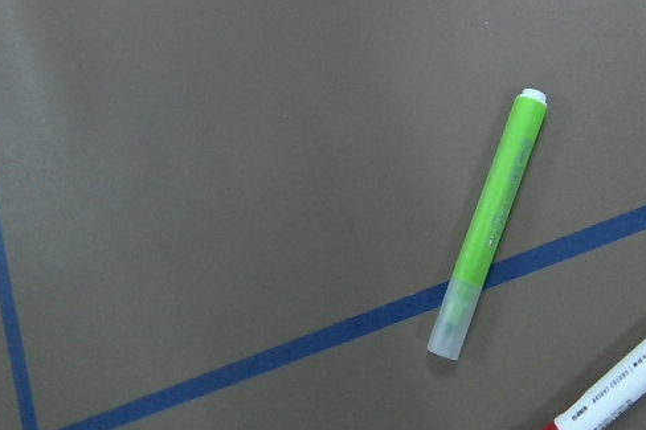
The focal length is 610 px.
**Quick check: width of the green pen? [mm] No need to be exact.**
15 mm

**At what distance from the camera does the green pen appear? [mm] No need to be exact.**
296 mm

**The green pen length? [mm] No need to be exact.**
134 mm

